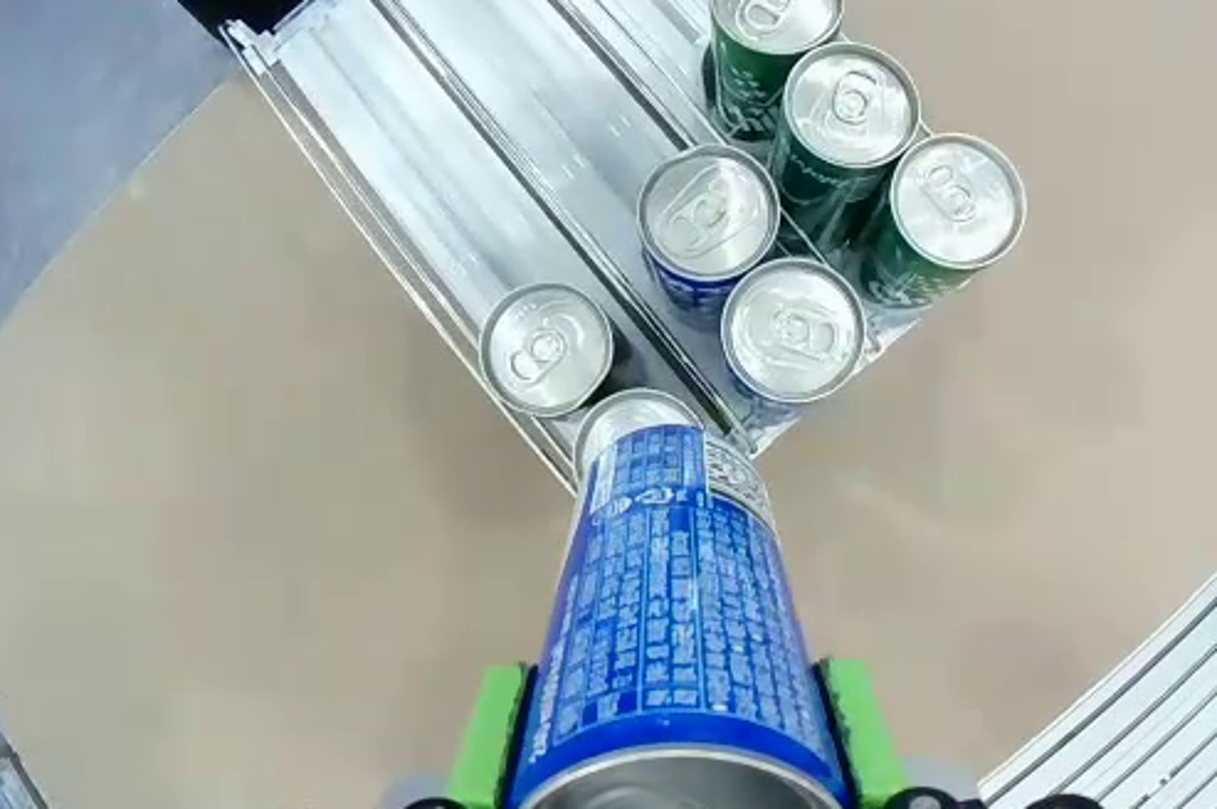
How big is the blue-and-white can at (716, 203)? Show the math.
Physical span ≈ 5.6 cm
Endpoints: (657, 278), (752, 159)
Span in the image = √((752 − 657)² + (278 − 159)²) = 152 px
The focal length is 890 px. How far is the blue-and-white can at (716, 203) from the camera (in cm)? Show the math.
Distance = focal length × physical span / span in the image = 890 × 5.6 / 152 = 32.8 cm
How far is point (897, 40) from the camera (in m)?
0.453
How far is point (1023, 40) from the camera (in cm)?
45.0
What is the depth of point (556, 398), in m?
0.331
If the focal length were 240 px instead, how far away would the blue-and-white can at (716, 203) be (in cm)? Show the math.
Distance = focal length × physical span / span in the image = 240 × 5.6 / 152 = 8.8 cm
